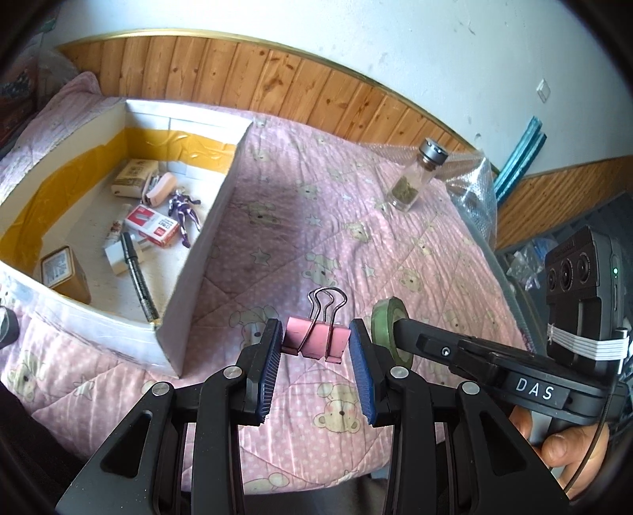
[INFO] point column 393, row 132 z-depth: 70.8 cm.
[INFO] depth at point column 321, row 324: 12.0 cm.
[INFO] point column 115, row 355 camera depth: 16.3 cm.
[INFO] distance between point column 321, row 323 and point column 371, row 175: 56.5 cm.
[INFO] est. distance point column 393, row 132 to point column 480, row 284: 55.0 cm.
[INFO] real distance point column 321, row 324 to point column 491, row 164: 112.9 cm.
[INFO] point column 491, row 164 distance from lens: 79.9 cm.
